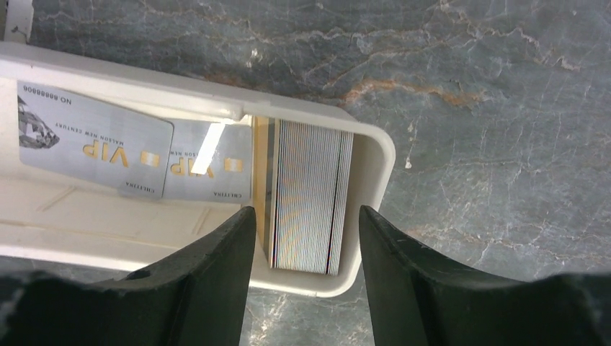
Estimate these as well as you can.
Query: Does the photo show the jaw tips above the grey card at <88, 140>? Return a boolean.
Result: False.
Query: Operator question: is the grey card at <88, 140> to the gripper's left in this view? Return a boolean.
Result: True
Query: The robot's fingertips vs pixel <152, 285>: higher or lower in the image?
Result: The robot's fingertips are higher in the image.
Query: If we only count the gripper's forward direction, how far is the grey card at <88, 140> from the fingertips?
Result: Roughly 2.1 inches ahead of the tips.
